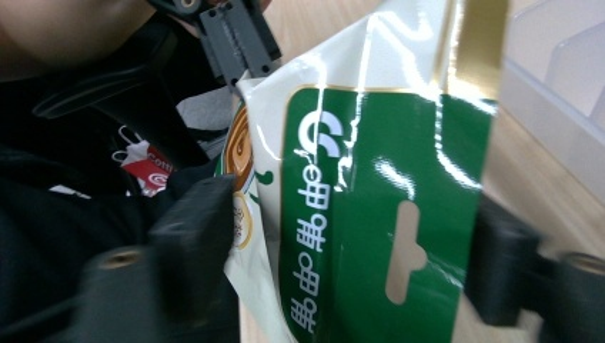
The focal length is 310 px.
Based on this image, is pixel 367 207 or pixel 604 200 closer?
pixel 367 207

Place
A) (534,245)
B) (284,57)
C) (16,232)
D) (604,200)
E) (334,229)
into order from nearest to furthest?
(534,245), (334,229), (604,200), (16,232), (284,57)

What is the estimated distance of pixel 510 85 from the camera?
155mm

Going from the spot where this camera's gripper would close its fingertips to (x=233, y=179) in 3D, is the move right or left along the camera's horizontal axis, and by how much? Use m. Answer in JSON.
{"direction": "left", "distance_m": 0.030}

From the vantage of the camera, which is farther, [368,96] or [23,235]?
[23,235]

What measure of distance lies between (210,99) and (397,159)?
1577 millimetres

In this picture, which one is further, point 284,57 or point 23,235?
point 284,57

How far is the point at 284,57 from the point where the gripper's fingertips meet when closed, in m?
0.250

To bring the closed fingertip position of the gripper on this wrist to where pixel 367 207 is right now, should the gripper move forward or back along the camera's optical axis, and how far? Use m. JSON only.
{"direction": "back", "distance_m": 0.040}

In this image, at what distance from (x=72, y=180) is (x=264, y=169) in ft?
2.091

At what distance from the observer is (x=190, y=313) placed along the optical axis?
0.231 ft

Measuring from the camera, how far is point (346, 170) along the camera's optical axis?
0.082 meters

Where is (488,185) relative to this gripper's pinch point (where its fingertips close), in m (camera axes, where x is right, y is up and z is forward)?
(0.094, -0.001, 0.057)

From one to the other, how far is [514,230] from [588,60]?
0.603ft

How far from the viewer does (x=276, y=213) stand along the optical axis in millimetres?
92

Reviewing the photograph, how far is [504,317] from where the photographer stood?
0.226ft

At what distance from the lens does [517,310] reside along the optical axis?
6.8 cm

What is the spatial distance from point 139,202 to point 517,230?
388 mm

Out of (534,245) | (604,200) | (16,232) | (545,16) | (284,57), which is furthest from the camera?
(284,57)

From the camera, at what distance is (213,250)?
2.97 inches

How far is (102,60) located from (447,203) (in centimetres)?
41.8

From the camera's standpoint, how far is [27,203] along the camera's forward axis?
0.289 meters

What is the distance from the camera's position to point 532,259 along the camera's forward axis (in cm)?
6.6

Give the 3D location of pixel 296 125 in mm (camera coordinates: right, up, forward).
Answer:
(-2, 14, 91)

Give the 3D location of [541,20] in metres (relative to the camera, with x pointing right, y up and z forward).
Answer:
(0.160, 0.101, 0.207)

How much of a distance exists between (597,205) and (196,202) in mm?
176

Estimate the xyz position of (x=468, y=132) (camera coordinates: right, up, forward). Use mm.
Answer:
(33, 8, 61)
